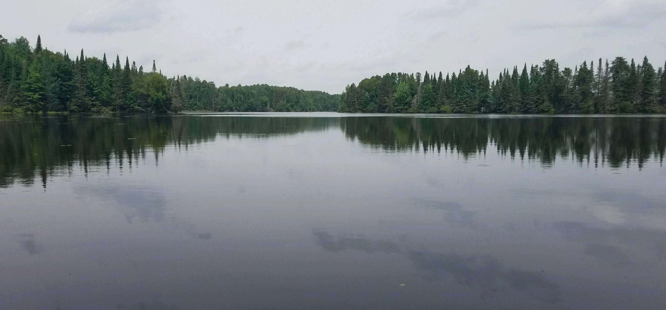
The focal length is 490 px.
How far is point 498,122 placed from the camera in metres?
69.2

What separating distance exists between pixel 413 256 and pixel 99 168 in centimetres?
1577

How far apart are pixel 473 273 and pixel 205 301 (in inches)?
176

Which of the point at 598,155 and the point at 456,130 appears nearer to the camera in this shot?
the point at 598,155

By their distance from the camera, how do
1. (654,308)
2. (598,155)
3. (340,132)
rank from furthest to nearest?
(340,132), (598,155), (654,308)

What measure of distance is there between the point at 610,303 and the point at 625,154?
2196 centimetres

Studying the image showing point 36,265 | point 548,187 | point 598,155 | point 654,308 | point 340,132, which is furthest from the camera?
point 340,132

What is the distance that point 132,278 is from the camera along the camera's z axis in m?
8.13

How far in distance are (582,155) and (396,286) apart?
70.6 feet

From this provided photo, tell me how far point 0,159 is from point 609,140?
37.2 m

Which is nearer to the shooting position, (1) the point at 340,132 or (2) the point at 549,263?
(2) the point at 549,263

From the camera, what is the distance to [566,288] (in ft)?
25.7

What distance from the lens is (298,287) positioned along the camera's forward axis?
307 inches

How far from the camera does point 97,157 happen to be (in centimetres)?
2372

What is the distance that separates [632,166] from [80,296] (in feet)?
72.8

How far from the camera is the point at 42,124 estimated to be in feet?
176

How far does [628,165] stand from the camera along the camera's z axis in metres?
21.6

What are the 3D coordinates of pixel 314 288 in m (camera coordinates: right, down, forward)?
(-0.30, 2.13, 7.73)

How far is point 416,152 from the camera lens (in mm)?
26859

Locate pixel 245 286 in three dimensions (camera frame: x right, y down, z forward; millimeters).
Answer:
(-1403, 2117, 7824)

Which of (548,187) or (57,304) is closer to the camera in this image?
(57,304)

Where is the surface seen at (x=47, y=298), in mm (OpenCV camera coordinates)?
(-4377, 2196, 7453)

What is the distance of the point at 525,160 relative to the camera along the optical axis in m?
23.2
